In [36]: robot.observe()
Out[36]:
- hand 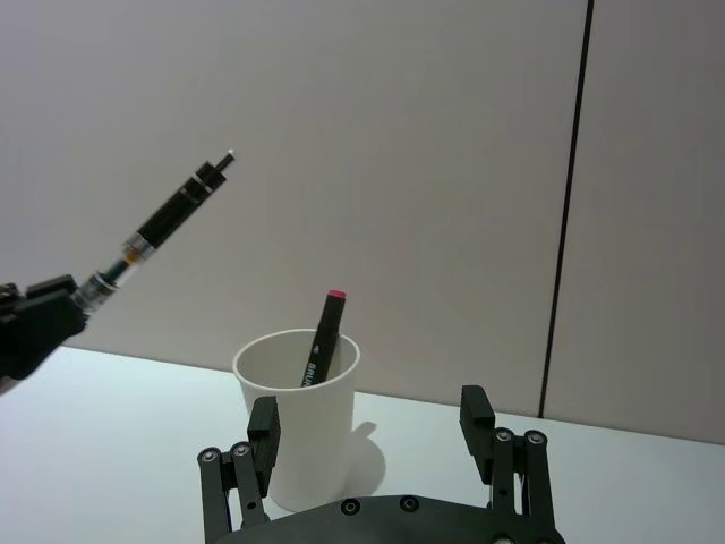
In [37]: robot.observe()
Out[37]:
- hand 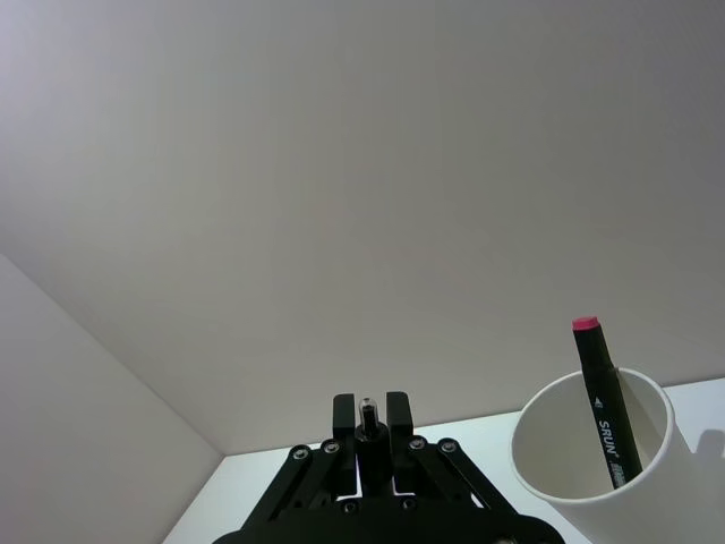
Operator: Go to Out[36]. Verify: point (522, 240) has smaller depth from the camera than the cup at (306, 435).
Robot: no
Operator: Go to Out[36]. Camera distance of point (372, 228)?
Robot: 41.2 cm
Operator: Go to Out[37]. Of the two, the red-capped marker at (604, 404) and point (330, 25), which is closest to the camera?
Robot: the red-capped marker at (604, 404)
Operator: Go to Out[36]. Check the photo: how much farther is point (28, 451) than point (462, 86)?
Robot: 6.4 cm
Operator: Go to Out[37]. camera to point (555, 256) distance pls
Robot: 33.5 cm
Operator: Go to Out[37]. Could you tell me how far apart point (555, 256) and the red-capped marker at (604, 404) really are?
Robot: 12.1 cm
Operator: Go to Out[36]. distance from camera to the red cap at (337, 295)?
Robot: 34.7 cm
